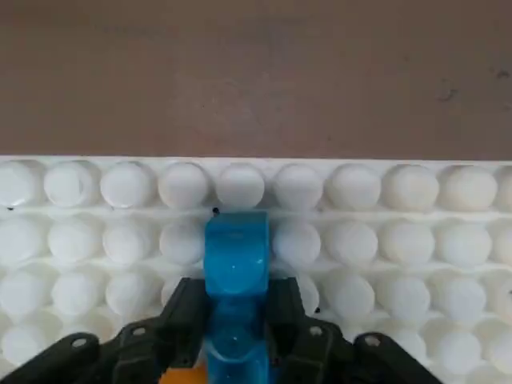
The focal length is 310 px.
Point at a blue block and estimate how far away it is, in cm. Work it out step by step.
Position in the image: (236, 265)
Opposite edges: (210, 297), (266, 297)
Apparent size = 266 - 210 = 56 px
True size ~ 2.3 cm
Depth = focal length * true size / apparent size = 310 * 2.3 / 56 = 12.7 cm
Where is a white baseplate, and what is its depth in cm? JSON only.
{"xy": [384, 241], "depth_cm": 17.4}
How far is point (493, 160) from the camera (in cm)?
20.2
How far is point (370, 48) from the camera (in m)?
0.195
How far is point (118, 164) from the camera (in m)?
0.168
